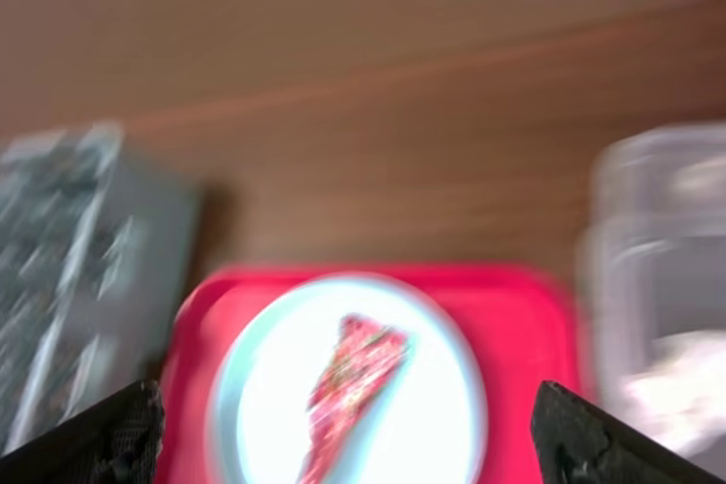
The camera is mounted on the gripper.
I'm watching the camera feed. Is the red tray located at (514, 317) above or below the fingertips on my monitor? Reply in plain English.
In the picture, the red tray located at (514, 317) is above the fingertips.

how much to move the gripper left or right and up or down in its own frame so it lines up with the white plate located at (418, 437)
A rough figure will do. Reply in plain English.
The gripper should go 4 cm to the right and 16 cm down.

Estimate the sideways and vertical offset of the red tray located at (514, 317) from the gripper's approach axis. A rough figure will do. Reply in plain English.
To line the gripper up with the red tray located at (514, 317) in its own frame, it should move 11 cm to the right and 10 cm down.

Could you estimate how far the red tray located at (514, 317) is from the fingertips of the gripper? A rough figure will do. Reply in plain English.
Approximately 23 cm.

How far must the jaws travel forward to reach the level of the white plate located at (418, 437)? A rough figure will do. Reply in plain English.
13 cm from the fingertips.

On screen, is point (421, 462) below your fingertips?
Yes.

